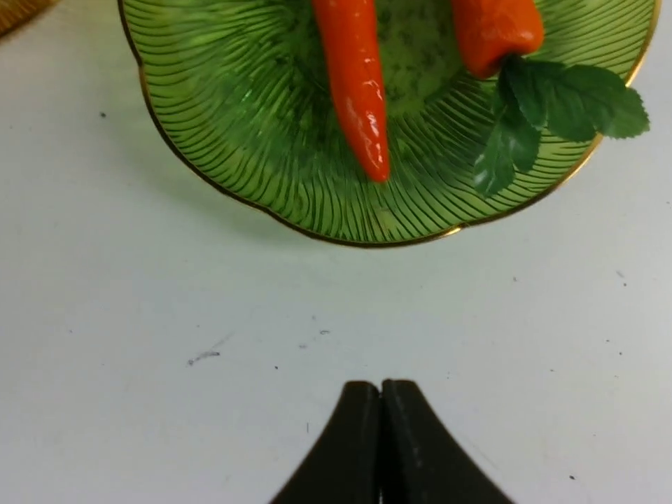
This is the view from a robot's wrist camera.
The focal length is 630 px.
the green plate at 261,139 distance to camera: 0.33 meters
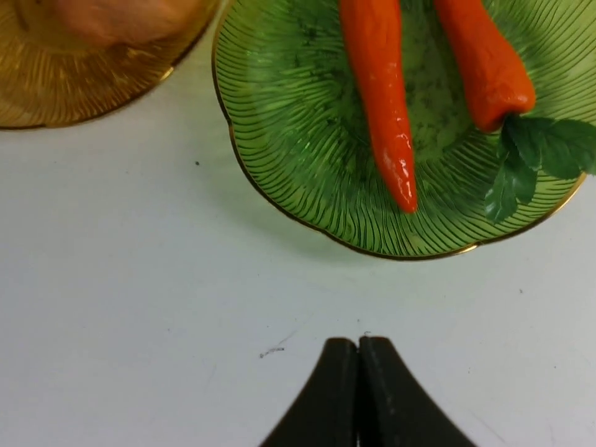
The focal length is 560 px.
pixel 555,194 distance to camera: 0.33 meters
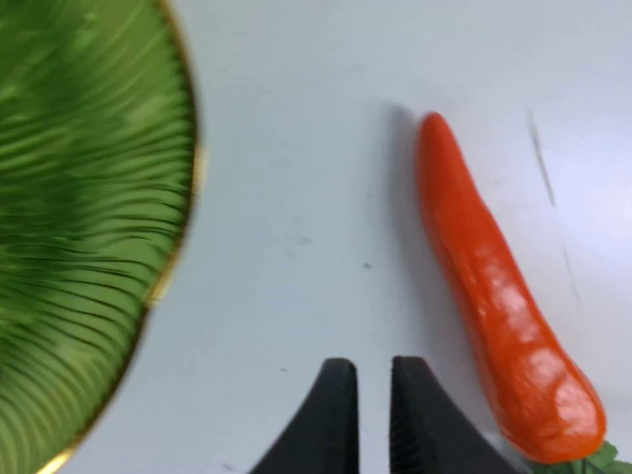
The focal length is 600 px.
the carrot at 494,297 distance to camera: 0.22 meters
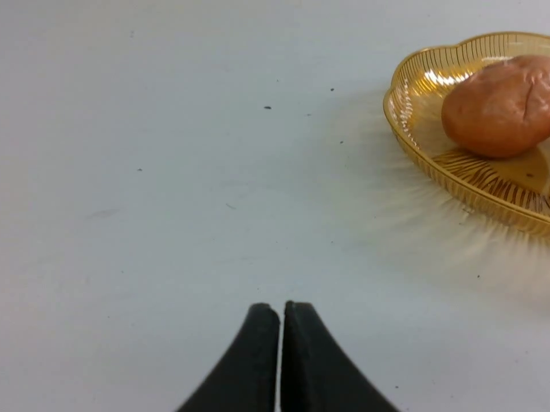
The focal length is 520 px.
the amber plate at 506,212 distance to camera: 0.28 meters
